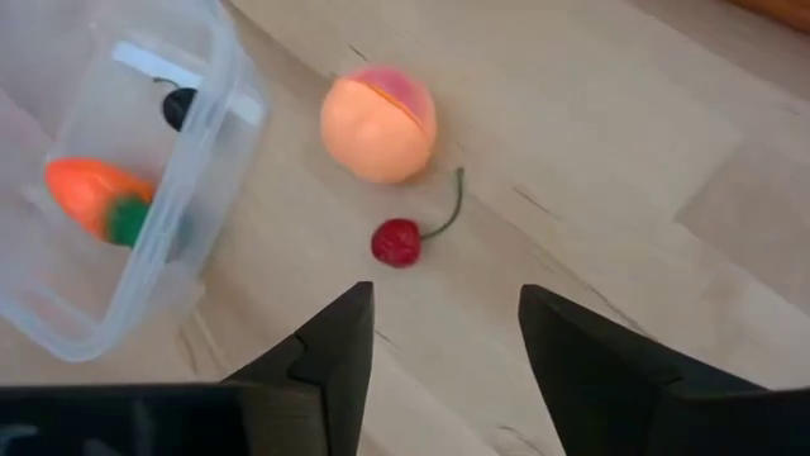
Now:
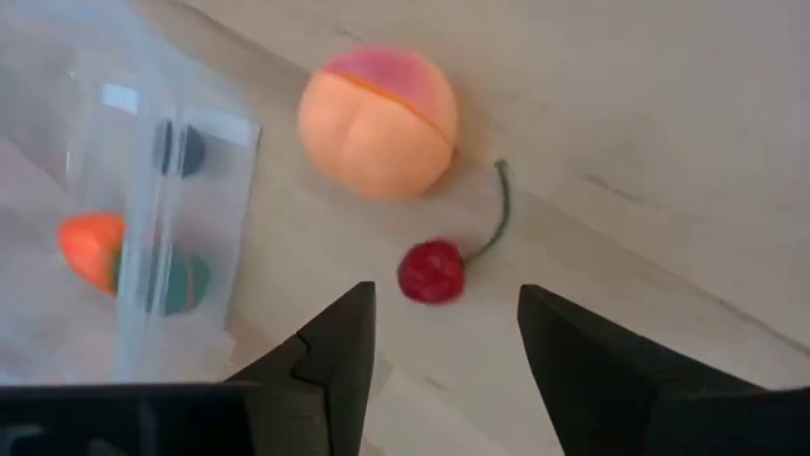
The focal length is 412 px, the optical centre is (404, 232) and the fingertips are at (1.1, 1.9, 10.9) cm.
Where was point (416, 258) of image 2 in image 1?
[387, 231]
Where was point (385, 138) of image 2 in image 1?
[388, 136]
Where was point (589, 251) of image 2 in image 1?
[510, 242]
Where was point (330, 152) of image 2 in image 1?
[344, 141]
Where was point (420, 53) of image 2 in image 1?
[417, 79]
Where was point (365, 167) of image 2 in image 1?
[368, 154]
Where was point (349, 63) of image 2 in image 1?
[371, 78]
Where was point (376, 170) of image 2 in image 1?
[376, 157]
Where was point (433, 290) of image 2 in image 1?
[396, 256]
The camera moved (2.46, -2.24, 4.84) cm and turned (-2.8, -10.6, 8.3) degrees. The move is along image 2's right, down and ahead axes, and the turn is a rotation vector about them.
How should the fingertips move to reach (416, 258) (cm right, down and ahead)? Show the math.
Match in image 1: (387, 231)
Lens distortion: small
Corrected for the turn = (387, 231) rotated by (2.8, 10.6, -8.3) degrees = (462, 208)
Shift in y = 208 − 258 = -50 px
Pixels from centre = 208 − 232 = -24 px
Depth = (focal length × move down − pixels from centre × move ahead) ÷ shift = (412 × (-2.24) − (-24) × 4.84) ÷ (-50) = (-922.88 − (-116.16)) ÷ (-50) = -806.72 ÷ (-50) = 16.1 cm
Right of the camera = (x − centre x) × depth ÷ focal length = (416 − 404) × 16.1 ÷ 412 = 0.5 cm
Down from the camera = (y − centre y) × depth ÷ focal length = (258 − 232) × 16.1 ÷ 412 = 1.0 cm
From the fingertips = (right, down, depth) − fingertips = (0.5, 1.0, 16.1) − (1.1, 1.9, 10.9) = (-0.6, -0.9, 5.2) cm
If I closed now, would that point be between the fingertips? no
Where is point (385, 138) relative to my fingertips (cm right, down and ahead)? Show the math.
Match in image 1: (388, 136)
Lens distortion: small
Corrected for the turn = (388, 136) rotated by (2.8, 10.6, -8.3) degrees = (449, 112)
Shift in x = 449 − 385 = 64 px
Pixels from centre = 449 − 404 = 45 px
Depth = (focal length × move right − pixels from centre × move ahead) ÷ shift = (412 × 2.46 − 45 × 4.84) ÷ 64 = (1013.52 − 217.8) ÷ 64 = 795.72 ÷ 64 = 12.4 cm
Right of the camera = (x − centre x) × depth ÷ focal length = (385 − 404) × 12.4 ÷ 412 = -0.6 cm
Down from the camera = (y − centre y) × depth ÷ focal length = (138 − 232) × 12.4 ÷ 412 = -2.8 cm
From the fingertips = (right, down, depth) − fingertips = (-0.6, -2.8, 12.4) − (1.1, 1.9, 10.9) = (-1.7, -4.7, 1.5) cm
If I closed now, would that point be between the fingertips? no
